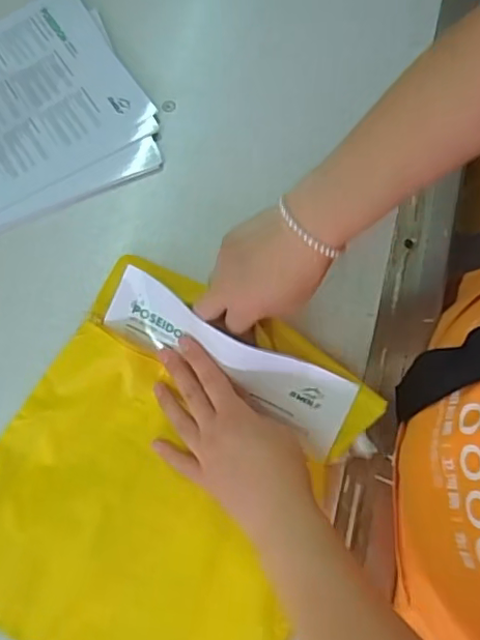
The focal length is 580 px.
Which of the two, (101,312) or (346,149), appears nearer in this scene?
(346,149)

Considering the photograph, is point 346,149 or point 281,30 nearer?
point 346,149

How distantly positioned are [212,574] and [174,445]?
9.6cm

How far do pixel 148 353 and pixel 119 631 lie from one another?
200 millimetres

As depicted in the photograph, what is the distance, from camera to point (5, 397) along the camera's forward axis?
496 millimetres

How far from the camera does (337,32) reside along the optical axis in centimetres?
59.4

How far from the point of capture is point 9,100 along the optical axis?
547mm

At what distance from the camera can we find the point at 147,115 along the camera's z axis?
1.790 ft

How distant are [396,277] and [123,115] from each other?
0.980 feet

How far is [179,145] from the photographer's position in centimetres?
54.9

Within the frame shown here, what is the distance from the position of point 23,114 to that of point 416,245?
0.396 metres

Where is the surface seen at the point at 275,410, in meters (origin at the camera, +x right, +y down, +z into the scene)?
(0.025, 0.068, 0.470)

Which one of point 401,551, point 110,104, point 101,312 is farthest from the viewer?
point 110,104

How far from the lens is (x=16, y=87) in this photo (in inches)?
21.67

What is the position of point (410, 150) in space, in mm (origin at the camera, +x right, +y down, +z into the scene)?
(104, -107, 361)

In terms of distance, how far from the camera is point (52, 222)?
1.724 feet

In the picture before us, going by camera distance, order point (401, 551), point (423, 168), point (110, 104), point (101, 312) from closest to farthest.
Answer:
point (423, 168) < point (401, 551) < point (101, 312) < point (110, 104)

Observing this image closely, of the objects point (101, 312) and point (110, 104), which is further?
point (110, 104)

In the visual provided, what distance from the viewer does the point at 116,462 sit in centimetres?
47.5

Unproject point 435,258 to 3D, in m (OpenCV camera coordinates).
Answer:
(0.169, -0.058, 0.524)

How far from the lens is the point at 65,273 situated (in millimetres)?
520

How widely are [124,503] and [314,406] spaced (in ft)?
0.548

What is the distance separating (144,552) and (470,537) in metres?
0.235
